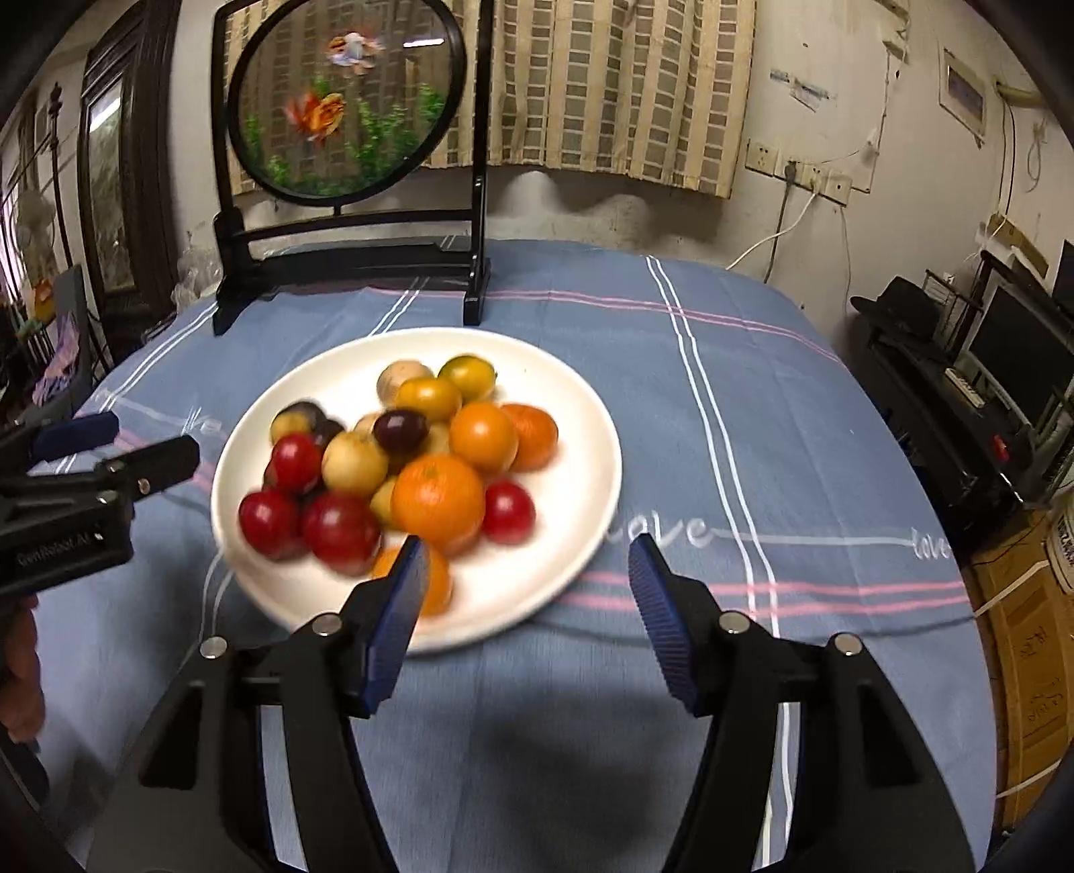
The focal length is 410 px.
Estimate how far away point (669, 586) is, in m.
0.089
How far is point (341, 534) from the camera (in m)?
0.181
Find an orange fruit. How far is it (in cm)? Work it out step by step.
Location: (437, 495)
Endpoints: (398, 476), (481, 522)
Size in the image = sqrt((481 - 398)**2 + (522 - 476)**2) = 95 px
Physical size ~ 4.6 cm
Depth = focal length * physical size / size in the image = 410 * 4.6 / 95 = 19.9 cm
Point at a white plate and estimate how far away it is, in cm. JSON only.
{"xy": [501, 586], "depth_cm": 19.6}
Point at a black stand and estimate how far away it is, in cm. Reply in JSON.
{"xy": [374, 258], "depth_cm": 43.4}
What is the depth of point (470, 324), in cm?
41.6
